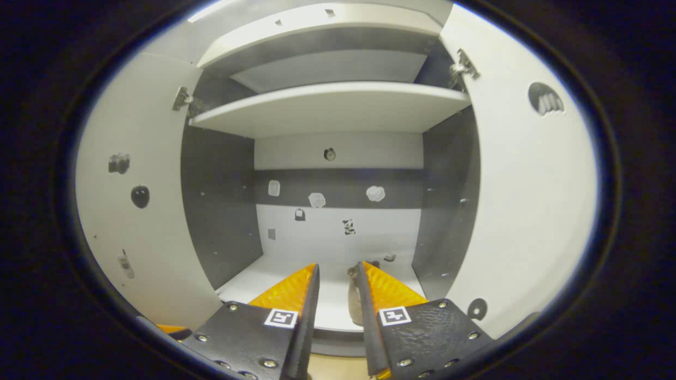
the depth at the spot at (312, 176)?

Approx. 47.7 centimetres

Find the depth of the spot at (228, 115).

Approx. 23.7 centimetres

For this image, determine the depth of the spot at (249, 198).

Approx. 48.4 centimetres

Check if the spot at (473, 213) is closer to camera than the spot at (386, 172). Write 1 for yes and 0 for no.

1

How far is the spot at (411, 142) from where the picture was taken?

Approx. 42.1 centimetres

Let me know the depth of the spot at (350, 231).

Approx. 48.3 centimetres

